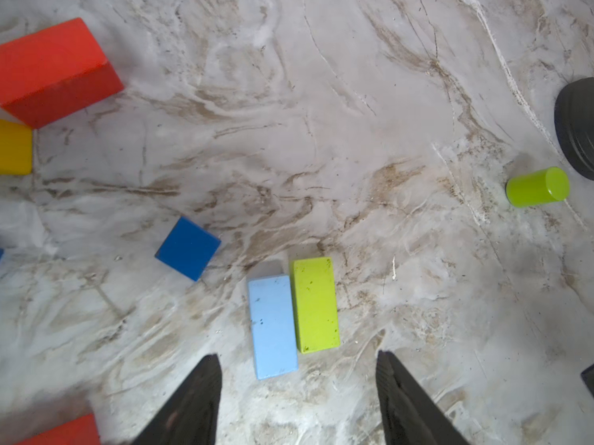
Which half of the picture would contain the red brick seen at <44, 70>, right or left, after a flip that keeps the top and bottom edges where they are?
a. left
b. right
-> b. right
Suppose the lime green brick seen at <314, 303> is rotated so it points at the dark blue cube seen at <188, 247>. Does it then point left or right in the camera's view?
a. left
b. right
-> a. left
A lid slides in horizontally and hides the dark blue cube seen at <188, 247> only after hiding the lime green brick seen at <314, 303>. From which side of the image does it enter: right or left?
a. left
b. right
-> b. right
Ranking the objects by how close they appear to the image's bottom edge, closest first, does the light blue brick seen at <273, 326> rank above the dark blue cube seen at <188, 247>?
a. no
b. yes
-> b. yes
